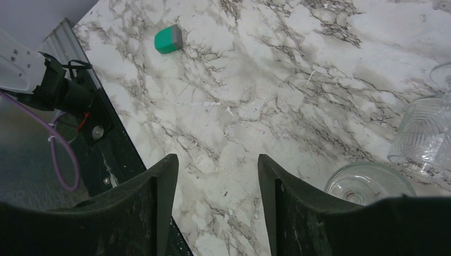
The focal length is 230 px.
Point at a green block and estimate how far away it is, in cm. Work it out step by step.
Location: (168, 42)
Endpoints: (154, 45), (181, 34)
Size in the image = √((181 − 154)² + (45 − 34)²) = 29 px
Physical size ≈ 5.5 cm
Depth = focal length × physical size ÷ size in the image = 230 × 5.5 ÷ 29 = 43.6 cm
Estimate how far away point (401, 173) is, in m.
0.273
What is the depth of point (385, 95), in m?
0.299
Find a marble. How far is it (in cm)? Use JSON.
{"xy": [292, 80], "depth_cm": 34.9}
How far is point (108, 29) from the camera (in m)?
0.539
